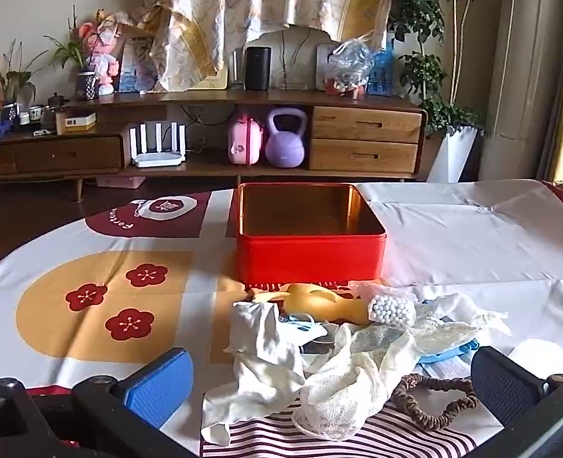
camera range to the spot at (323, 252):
501 millimeters.
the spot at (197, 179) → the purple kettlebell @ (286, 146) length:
519 millimeters.
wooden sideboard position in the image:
(198, 140)
